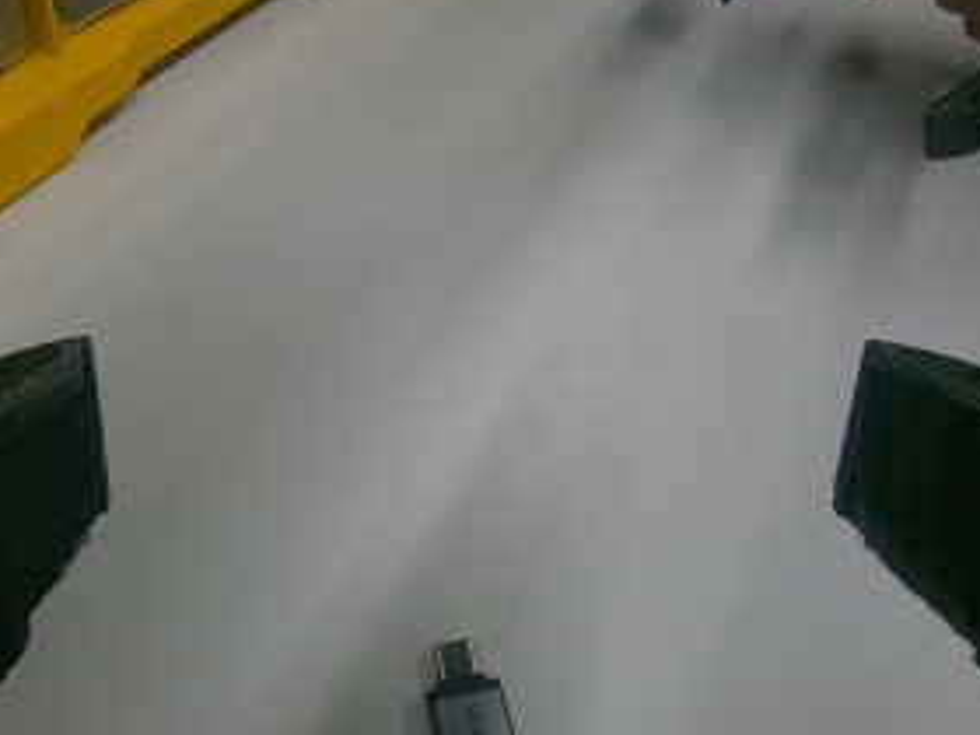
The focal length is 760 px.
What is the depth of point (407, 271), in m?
0.215
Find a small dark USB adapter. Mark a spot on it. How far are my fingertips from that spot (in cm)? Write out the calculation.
Where the fingertips would meet: pixel (467, 365), depth ≈ 11.4 cm
Small dark USB adapter: pixel (467, 705), depth ≈ 14.2 cm
Forward = object depth - fingertip depth = 14.2 - 11.4 = 2.8 cm
Right of the fingertips ≈ 0.2 cm
Down from the fingertips ≈ 6.6 cm
Distance = √(forward² + right² + down²) = √(2.8² + 0.2² + 6.6²) = 7.2 cm
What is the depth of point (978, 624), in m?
0.073
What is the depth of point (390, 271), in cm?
21.4
